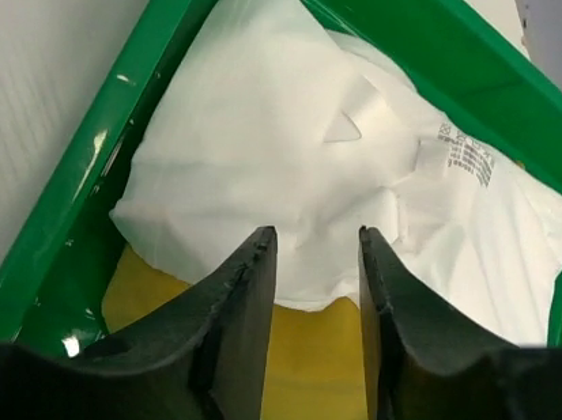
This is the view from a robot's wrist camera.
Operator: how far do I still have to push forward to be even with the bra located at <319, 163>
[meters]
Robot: 0.067 m.
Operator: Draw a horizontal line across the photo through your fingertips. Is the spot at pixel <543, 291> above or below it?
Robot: Below.
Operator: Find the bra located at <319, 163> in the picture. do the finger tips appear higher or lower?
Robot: Lower.
